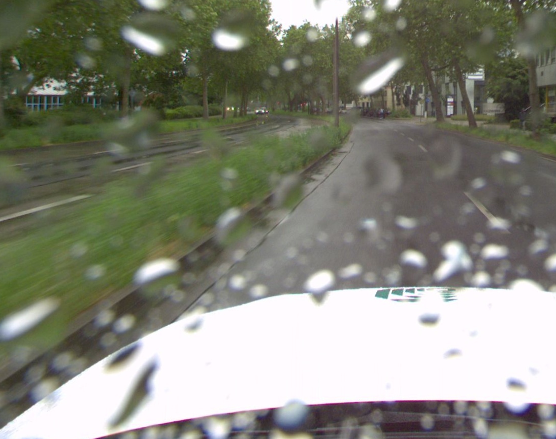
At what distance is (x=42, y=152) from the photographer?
23.7m

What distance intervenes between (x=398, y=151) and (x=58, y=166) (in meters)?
10.4

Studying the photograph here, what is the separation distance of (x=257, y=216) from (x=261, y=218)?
0.49m

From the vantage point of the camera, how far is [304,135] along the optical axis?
16.1 metres

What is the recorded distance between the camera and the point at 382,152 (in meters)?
17.7

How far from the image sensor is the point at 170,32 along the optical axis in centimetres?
3182

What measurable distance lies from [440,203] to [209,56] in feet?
173

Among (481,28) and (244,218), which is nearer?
(244,218)

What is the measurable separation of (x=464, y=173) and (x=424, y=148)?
23.2 ft

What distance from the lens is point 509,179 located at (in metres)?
9.97

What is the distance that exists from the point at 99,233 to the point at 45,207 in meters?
4.33

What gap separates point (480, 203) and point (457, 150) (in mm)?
10845

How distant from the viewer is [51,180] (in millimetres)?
12927

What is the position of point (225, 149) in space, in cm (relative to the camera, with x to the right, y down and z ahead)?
(-99, -139, 1050)

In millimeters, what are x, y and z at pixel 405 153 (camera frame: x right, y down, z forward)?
(4581, -2231, 17490)

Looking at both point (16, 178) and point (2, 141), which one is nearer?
point (16, 178)

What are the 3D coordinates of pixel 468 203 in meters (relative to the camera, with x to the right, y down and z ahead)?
(3.04, -0.16, 7.63)

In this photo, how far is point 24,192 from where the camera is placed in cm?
1106

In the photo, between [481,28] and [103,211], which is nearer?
[103,211]

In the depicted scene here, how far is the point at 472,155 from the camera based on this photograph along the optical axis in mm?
15591

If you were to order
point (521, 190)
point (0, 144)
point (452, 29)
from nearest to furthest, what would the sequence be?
point (521, 190)
point (0, 144)
point (452, 29)

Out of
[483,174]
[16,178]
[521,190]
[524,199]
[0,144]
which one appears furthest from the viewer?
[0,144]

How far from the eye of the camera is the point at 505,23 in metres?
30.7
